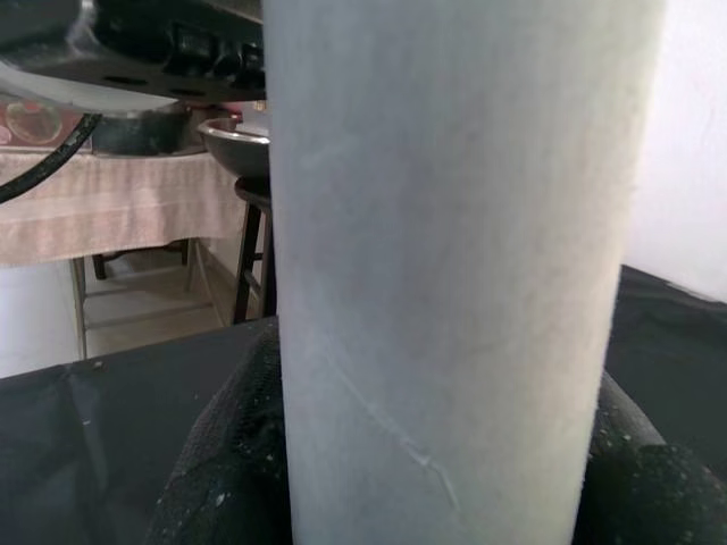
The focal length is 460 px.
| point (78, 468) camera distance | 22.8 cm. |
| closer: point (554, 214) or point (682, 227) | Point (554, 214). |
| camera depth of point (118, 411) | 26.4 cm. |
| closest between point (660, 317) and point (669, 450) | Point (669, 450). |
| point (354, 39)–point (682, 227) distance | 62.2 cm. |
